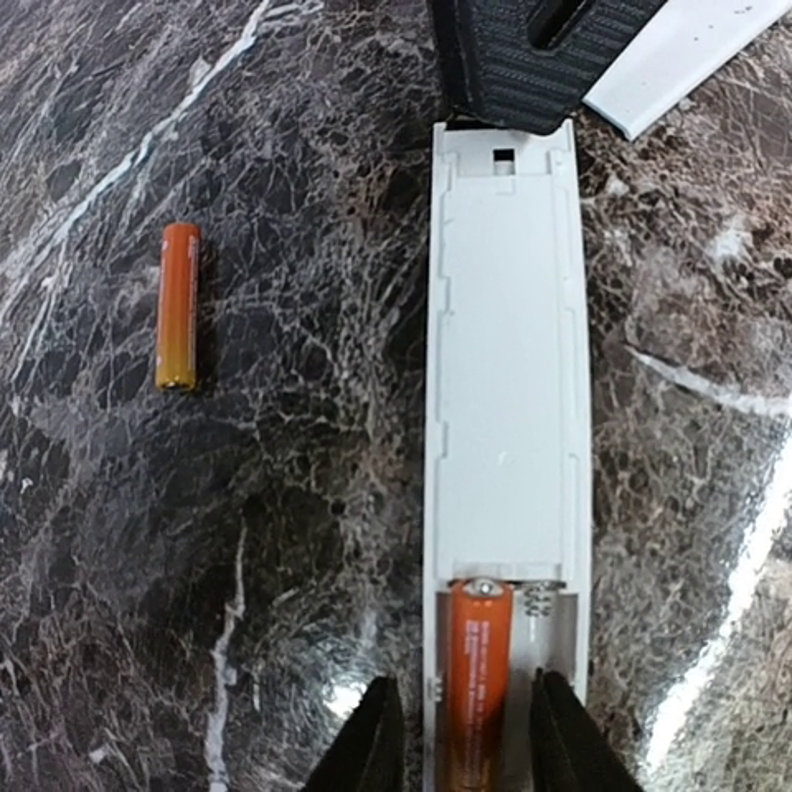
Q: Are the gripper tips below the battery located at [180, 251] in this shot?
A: yes
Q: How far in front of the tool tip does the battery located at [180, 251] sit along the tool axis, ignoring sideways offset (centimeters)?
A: 6.9
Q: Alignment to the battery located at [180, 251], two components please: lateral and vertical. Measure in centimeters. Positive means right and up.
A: [-7.2, 6.9]
